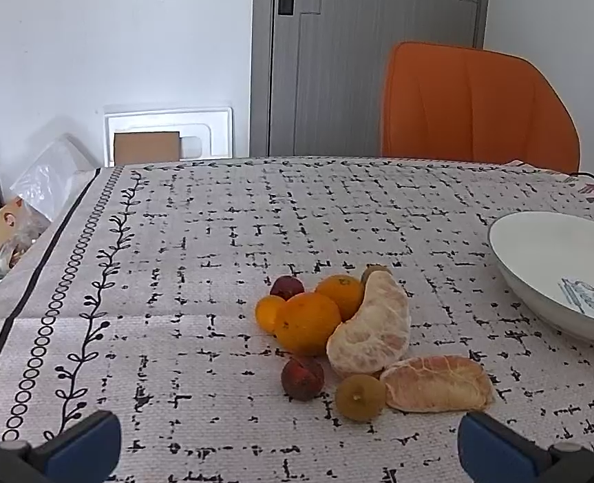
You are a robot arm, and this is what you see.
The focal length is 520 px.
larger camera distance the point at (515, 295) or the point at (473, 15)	the point at (473, 15)
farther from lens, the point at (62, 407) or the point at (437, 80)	the point at (437, 80)
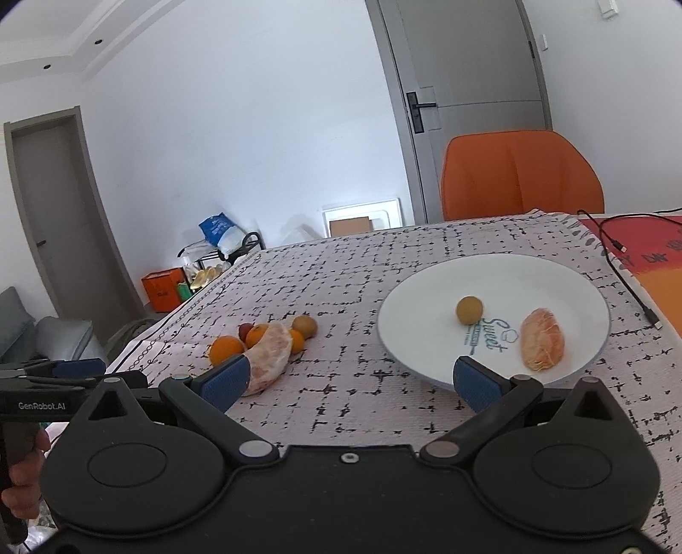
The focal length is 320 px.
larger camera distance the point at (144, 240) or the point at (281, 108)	the point at (144, 240)
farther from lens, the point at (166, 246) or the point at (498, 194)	the point at (166, 246)
